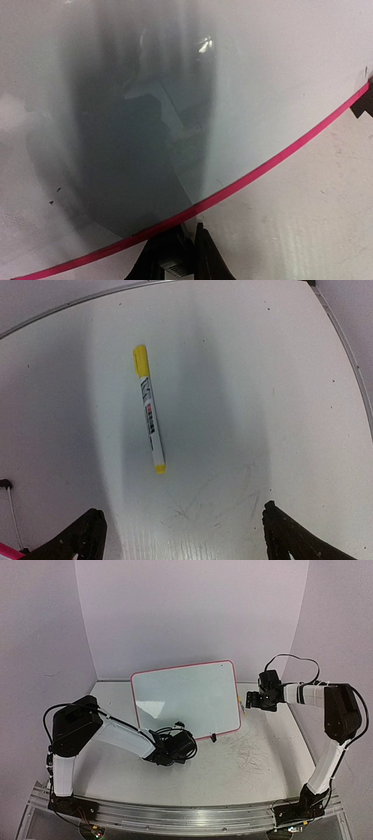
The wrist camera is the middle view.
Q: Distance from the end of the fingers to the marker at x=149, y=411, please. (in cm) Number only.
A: 13
